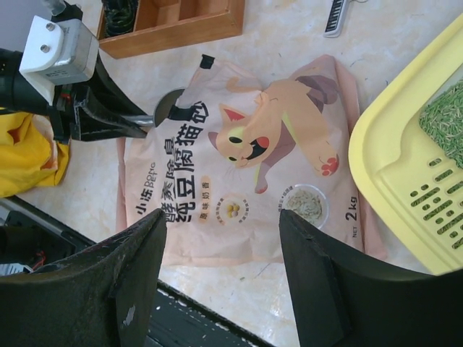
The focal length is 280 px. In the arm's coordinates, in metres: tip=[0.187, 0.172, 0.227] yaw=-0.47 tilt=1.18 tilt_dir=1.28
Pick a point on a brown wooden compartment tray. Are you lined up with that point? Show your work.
Brown wooden compartment tray: pixel (206, 18)
Spot straight below the gripper: (297, 237)
Error right in the image ≈ -0.099 m
Error up in the image ≈ 0.308 m
Image right, in the arm's axes = (cos(yaw), sin(yaw)) = (cos(-0.47), sin(-0.47)) = (0.892, -0.453)
Image up, in the arm's axes = (-sin(yaw), cos(yaw)) = (0.453, 0.892)
Move = error right × image right + error up × image up = -0.099 × (0.892, -0.453) + 0.308 × (0.453, 0.892) = (0.051, 0.320) m
New position = tip + move = (0.187, 0.172) + (0.051, 0.320) = (0.238, 0.492) m
Distance to move = √(0.051² + 0.320²) = 0.324 m
Lined up (within 0.02 m)? 0.324 ≥ 0.02, so no
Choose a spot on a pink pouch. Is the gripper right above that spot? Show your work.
Pink pouch: pixel (240, 153)
Spot straight below the gripper: (297, 237)
Error right in the image ≈ -0.036 m
Error up in the image ≈ 0.079 m
Image right, in the arm's axes = (cos(yaw), sin(yaw)) = (cos(-0.47), sin(-0.47)) = (0.892, -0.453)
Image up, in the arm's axes = (-sin(yaw), cos(yaw)) = (0.453, 0.892)
Move = error right × image right + error up × image up = -0.036 × (0.892, -0.453) + 0.079 × (0.453, 0.892) = (0.004, 0.087) m
New position = tip + move = (0.187, 0.172) + (0.004, 0.087) = (0.191, 0.259) m
Distance to move = √(0.004² + 0.087²) = 0.087 m
Lined up (within 0.02 m)? 0.087 ≥ 0.02, so no
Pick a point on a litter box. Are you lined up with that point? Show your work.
Litter box: pixel (404, 175)
Spot straight below the gripper: (297, 237)
Error right in the image ≈ 0.106 m
Error up in the image ≈ 0.041 m
Image right, in the arm's axes = (cos(yaw), sin(yaw)) = (cos(-0.47), sin(-0.47)) = (0.892, -0.453)
Image up, in the arm's axes = (-sin(yaw), cos(yaw)) = (0.453, 0.892)
Move = error right × image right + error up × image up = 0.106 × (0.892, -0.453) + 0.041 × (0.453, 0.892) = (0.113, -0.011) m
New position = tip + move = (0.187, 0.172) + (0.113, -0.011) = (0.300, 0.161) m
Distance to move = √(0.113² + (-0.011)²) = 0.114 m
Lined up (within 0.02 m)? 0.114 ≥ 0.02, so no
